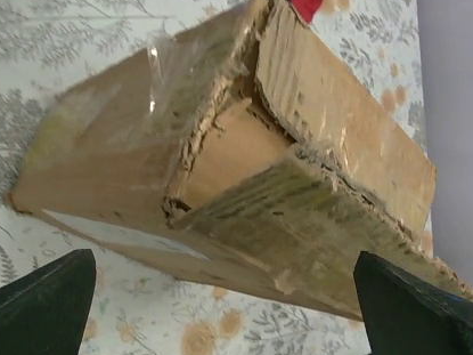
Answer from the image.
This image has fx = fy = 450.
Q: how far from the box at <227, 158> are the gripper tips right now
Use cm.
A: Around 4.2 centimeters to the box at <227, 158>.
